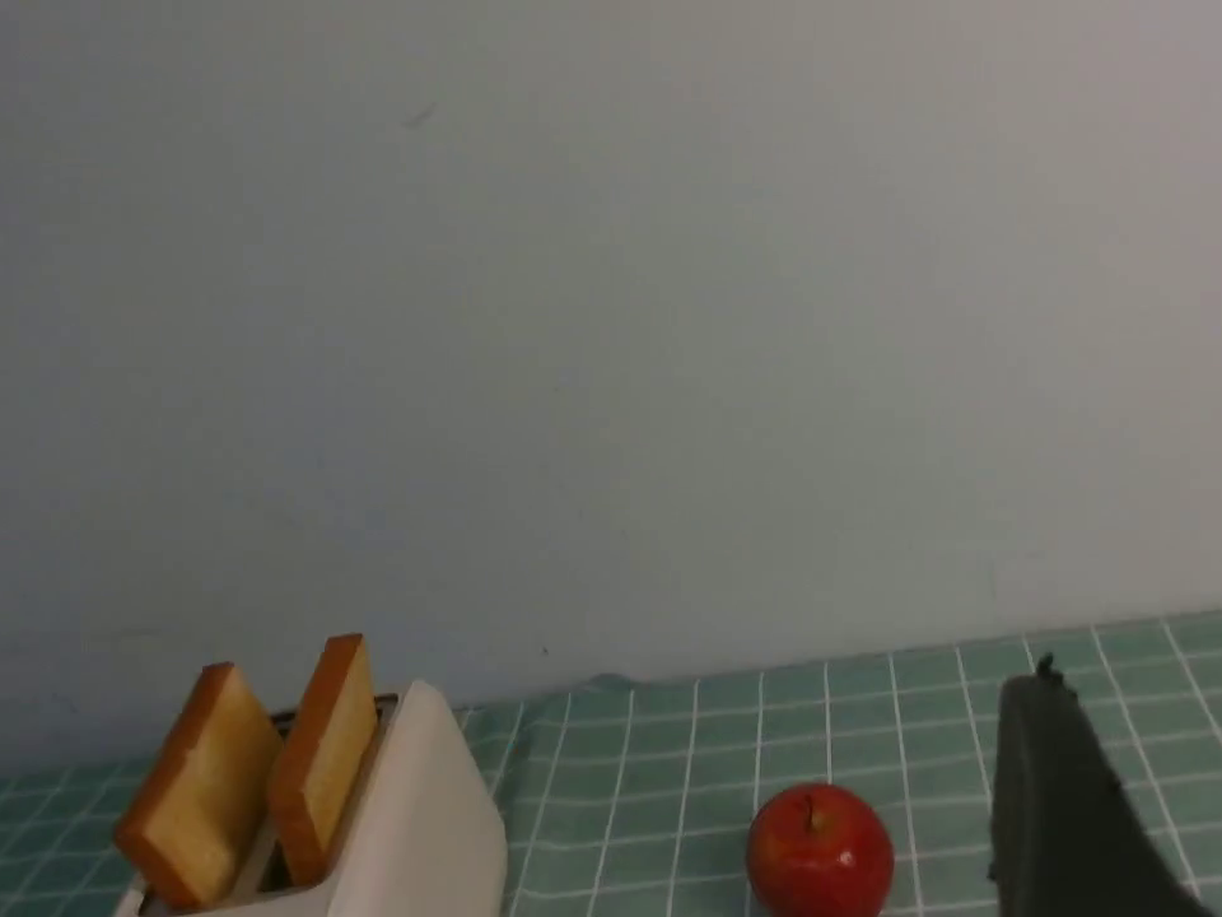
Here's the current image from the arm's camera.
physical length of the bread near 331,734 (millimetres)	122
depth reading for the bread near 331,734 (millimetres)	549
